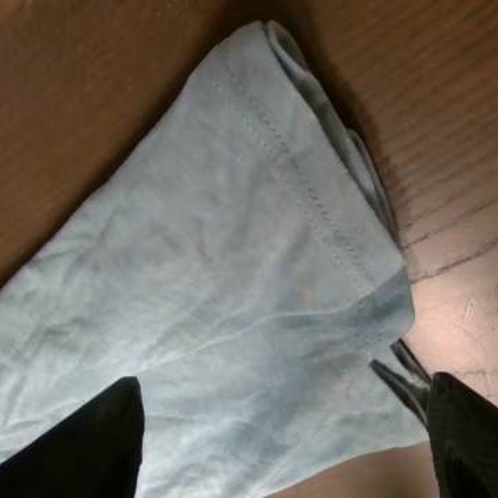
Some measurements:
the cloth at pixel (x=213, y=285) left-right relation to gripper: left
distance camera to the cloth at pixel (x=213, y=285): 20.7 centimeters
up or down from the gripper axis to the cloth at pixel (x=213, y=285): down
